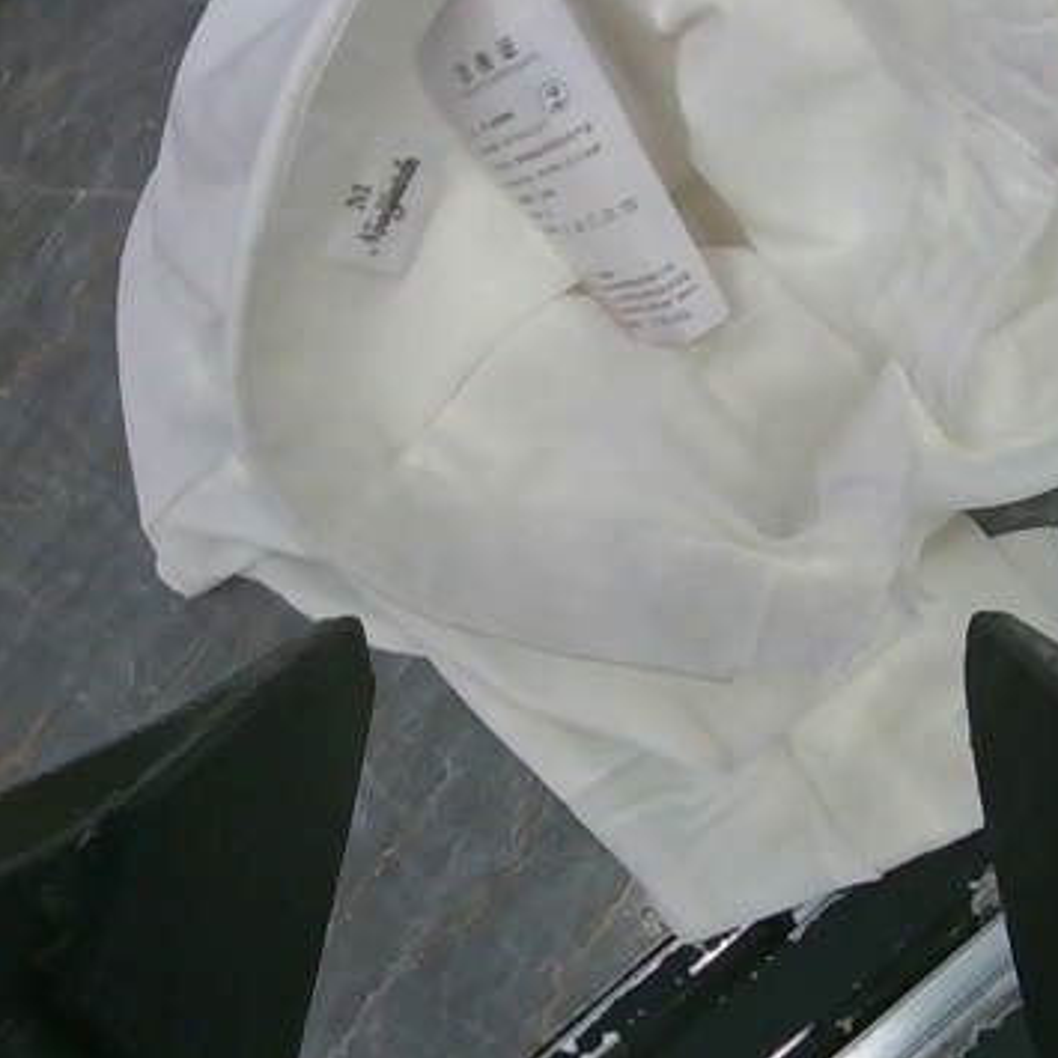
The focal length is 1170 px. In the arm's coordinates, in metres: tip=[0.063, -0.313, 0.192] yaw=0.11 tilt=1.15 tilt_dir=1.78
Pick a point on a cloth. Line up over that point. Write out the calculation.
Cloth: at (698, 570)
Spot straight below the gripper: (795, 719)
Gap right in the picture ≈ -0.013 m
Gap up in the picture ≈ 0.028 m
Picture right, in the arm's axes = (cos(yaw), sin(yaw)) = (cos(0.11), sin(0.11)) = (0.994, 0.110)
Picture up, in the arm's axes = (-sin(yaw), cos(yaw)) = (-0.110, 0.994)
Move = gap right · picture right + gap up · picture up = -0.013 · (0.994, 0.110) + 0.028 · (-0.110, 0.994) = (-0.016, 0.026) m
Target = tip + move = (0.063, -0.313) + (-0.016, 0.026) = (0.047, -0.287) m
Length of the move = √((-0.016)² + 0.026²) = 0.031 m
Lined up before moving (within 0.02 m)? 0.031 ≥ 0.02, so no
